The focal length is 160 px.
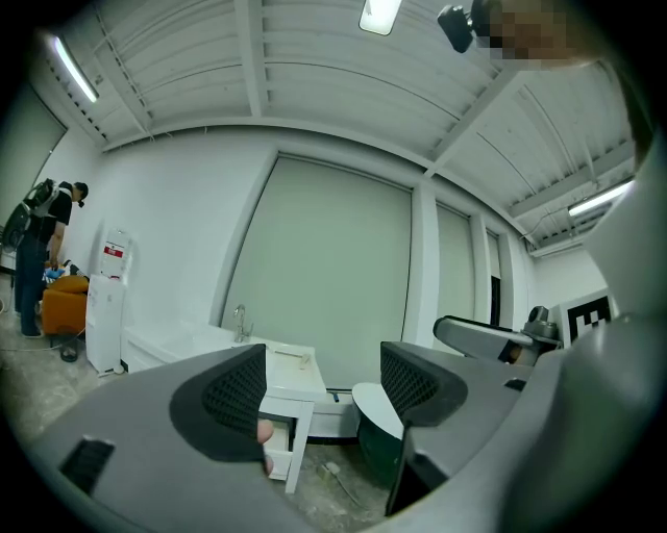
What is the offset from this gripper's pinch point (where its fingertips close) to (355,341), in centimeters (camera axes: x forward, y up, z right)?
(106.7, -54.4, 18.3)

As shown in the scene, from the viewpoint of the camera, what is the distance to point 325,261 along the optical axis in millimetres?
1265

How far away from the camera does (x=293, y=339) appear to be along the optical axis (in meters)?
1.106

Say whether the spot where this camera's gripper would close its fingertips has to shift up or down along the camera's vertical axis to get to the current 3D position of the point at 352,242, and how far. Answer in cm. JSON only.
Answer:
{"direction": "up", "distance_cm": 27.4}

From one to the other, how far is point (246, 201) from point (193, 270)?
2.177 ft

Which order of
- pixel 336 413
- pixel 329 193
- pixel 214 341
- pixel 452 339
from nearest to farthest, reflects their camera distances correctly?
pixel 452 339 → pixel 214 341 → pixel 336 413 → pixel 329 193

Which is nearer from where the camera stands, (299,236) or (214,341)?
(214,341)

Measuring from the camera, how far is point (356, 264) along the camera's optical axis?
4.276ft

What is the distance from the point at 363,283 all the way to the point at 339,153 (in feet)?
4.116

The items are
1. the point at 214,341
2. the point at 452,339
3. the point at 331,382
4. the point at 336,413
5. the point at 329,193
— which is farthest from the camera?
the point at 329,193

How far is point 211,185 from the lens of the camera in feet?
3.506

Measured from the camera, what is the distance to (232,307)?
1.077m

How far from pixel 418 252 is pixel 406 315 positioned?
0.588 metres

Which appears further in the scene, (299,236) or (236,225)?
(299,236)

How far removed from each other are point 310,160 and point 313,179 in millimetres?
240

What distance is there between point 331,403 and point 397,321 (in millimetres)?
841

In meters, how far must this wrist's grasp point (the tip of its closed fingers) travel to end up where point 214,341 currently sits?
1.063

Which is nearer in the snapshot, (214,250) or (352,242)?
(214,250)

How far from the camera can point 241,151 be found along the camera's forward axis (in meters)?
1.178

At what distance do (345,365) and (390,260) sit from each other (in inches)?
38.30

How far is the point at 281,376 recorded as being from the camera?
2.221ft

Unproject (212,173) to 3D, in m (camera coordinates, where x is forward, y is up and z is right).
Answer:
(1.091, 0.854, -1.082)

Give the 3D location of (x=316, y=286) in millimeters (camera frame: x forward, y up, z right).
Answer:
(1214, -152, -122)

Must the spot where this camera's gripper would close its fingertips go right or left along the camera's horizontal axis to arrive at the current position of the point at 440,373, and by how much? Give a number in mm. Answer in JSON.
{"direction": "right", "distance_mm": 35}

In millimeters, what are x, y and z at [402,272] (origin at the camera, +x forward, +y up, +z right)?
(1368, -44, 650)

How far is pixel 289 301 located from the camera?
1.159 meters

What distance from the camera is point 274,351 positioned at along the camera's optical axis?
89.2 cm
